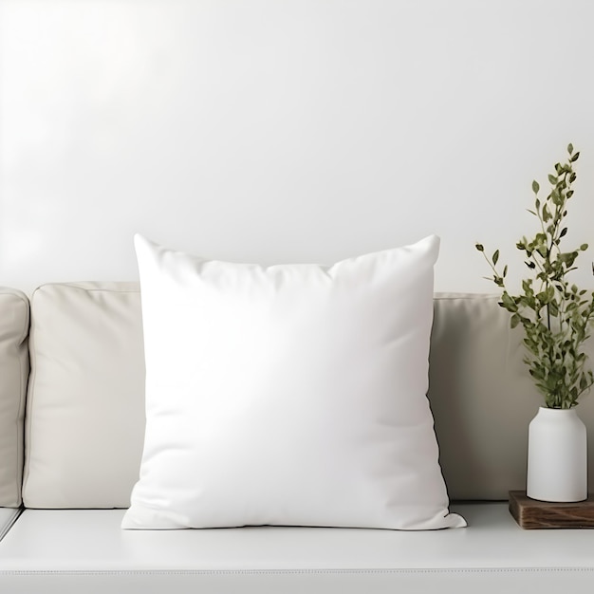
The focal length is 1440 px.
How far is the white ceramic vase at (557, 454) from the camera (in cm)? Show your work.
Edges: (555, 408), (555, 502)
Physical size ≈ 13.1 cm
Size in the image = 502 - 408 = 94 px
Depth = focal length · physical size / size in the image = 1440 · 13.1 / 94 = 200.7 cm
